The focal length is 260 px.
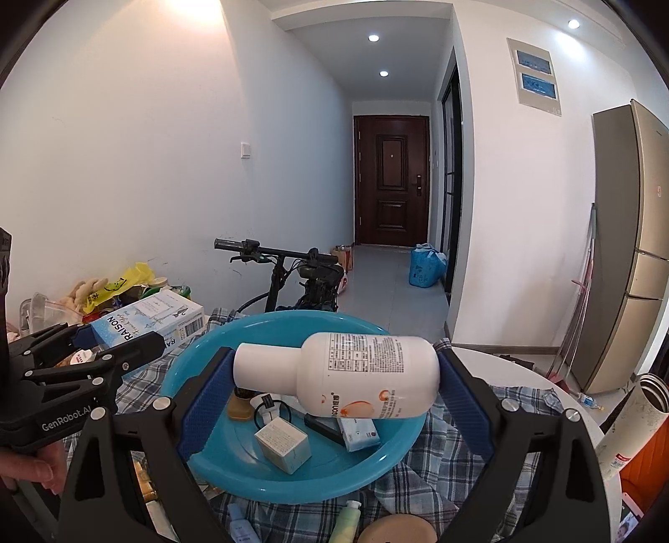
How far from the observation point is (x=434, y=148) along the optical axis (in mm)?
3114

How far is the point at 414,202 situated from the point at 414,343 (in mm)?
4102

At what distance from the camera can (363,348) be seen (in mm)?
102

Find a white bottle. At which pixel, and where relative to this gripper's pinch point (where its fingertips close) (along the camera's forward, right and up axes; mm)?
(356,380), offset (-36, 8, -2)

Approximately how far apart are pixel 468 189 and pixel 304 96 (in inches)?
62.37

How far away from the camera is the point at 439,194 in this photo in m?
2.974

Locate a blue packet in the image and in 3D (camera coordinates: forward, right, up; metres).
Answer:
(361,432), at (0.276, 0.034, -0.190)

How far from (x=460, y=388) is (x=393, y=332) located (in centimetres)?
187.0

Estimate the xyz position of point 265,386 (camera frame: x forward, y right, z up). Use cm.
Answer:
(10.1, -2.9, -4.6)

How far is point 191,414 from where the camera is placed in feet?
0.216

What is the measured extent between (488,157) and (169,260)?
5.411 feet

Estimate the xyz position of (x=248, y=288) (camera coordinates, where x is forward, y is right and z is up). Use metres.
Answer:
(1.488, -0.505, -0.055)

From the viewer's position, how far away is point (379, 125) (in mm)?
3503

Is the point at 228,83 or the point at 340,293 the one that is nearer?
the point at 228,83

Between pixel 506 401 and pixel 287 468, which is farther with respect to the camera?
pixel 287 468

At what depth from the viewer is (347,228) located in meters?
3.820

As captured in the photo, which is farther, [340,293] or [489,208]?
[340,293]

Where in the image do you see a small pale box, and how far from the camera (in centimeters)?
[283,445], 24.3 centimeters

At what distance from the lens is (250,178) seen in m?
1.356

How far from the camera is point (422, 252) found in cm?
257.7

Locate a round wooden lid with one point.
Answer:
[397,531]
